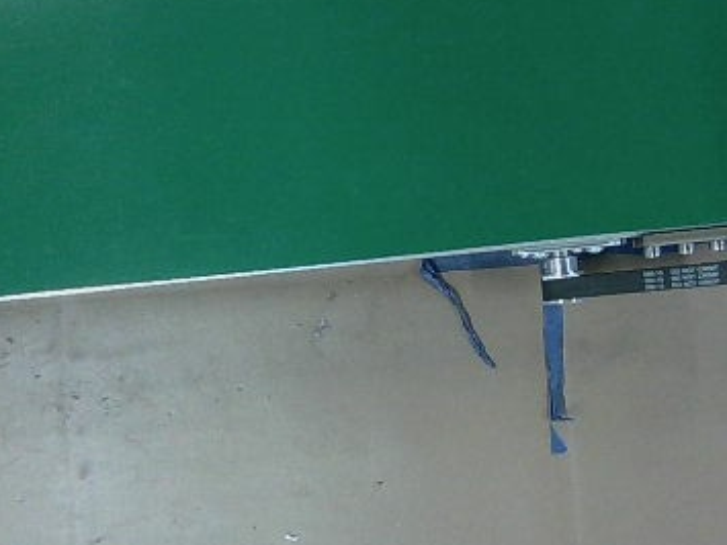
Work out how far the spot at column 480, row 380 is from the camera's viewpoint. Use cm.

48.2cm

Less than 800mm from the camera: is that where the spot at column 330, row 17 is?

yes

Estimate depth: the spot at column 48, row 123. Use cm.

43.0cm

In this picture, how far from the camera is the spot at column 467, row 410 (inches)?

19.0in

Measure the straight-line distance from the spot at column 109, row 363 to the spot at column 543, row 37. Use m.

0.271m

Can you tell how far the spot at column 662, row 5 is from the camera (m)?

0.404m

